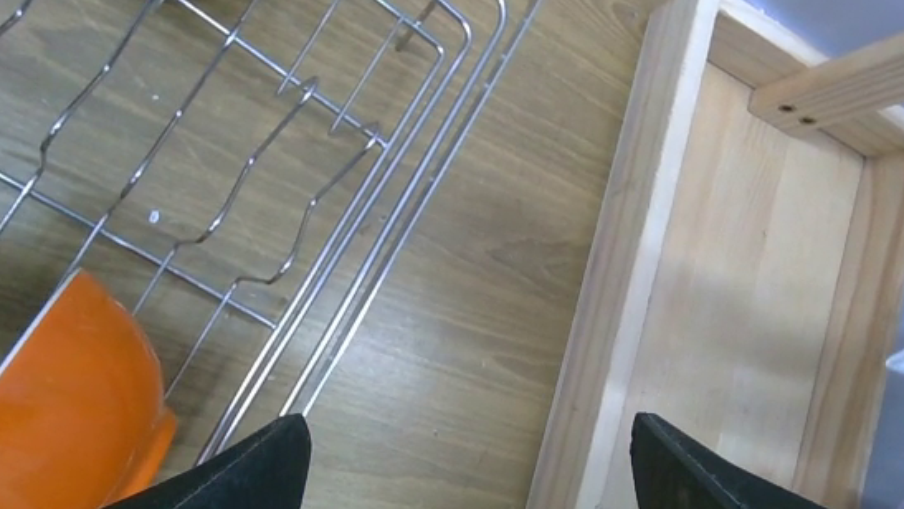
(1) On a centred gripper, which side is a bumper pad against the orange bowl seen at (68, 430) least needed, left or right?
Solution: right
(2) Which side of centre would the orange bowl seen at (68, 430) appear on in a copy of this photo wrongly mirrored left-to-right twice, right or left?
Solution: left
